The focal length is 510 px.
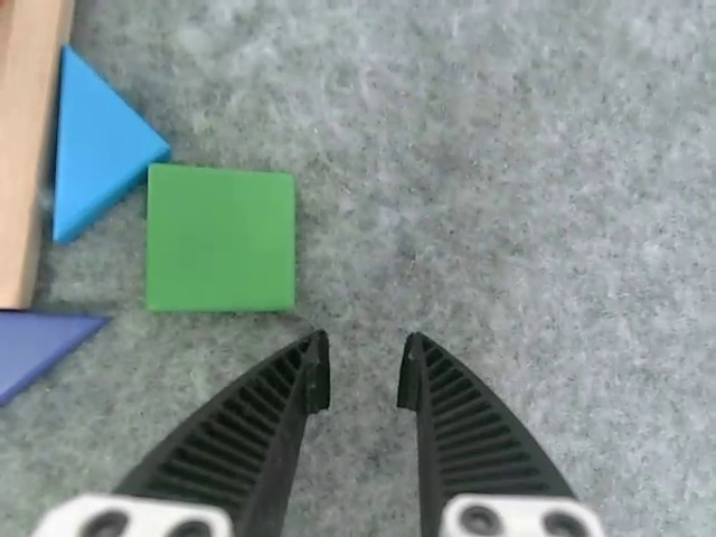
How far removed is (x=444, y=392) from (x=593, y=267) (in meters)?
0.090

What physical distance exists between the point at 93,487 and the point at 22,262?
0.055 meters

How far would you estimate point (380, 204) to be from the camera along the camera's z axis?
14.9 cm

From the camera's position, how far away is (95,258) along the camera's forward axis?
4.99 inches

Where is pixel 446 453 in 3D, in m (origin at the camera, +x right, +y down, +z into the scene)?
(0.017, 0.034, 0.090)

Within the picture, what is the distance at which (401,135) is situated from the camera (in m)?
0.153

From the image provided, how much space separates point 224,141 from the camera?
139mm

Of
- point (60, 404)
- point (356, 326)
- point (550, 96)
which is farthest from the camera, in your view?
point (550, 96)

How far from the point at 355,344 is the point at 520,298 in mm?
56

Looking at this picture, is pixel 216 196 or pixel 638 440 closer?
pixel 216 196

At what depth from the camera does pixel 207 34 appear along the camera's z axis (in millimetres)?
140

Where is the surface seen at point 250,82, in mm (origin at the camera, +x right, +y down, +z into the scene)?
(-29, -50, 142)

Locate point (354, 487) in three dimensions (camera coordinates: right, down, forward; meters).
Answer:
(0.000, 0.061, 0.138)

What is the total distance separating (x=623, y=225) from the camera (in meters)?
0.172

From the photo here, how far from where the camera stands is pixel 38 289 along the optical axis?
12.3 cm

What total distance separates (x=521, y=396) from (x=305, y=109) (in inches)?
4.23

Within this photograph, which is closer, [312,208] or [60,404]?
[60,404]

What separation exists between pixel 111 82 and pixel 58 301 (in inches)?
2.26

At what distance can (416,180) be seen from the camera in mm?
153

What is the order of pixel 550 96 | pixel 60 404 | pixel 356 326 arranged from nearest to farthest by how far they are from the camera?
pixel 60 404, pixel 356 326, pixel 550 96

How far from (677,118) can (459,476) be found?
0.164 metres

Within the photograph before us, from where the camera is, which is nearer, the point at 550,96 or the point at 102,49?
the point at 102,49

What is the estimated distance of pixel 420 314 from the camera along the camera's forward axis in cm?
14.9
